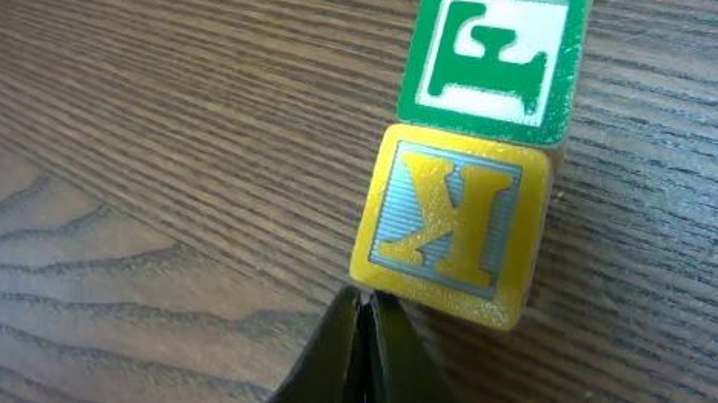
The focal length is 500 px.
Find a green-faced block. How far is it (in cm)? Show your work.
Position in the image: (495, 53)
Edge pixels: (414, 39), (576, 68)
Span in pixels = √((576 - 414)² + (68 - 39)²) = 165 px
Actual span ≈ 2.9 cm
Depth = focal length × actual span / span in pixels = 500 × 2.9 / 165 = 8.8 cm
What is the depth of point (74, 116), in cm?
16.7
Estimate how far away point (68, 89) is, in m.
0.170
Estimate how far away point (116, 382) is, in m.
0.140
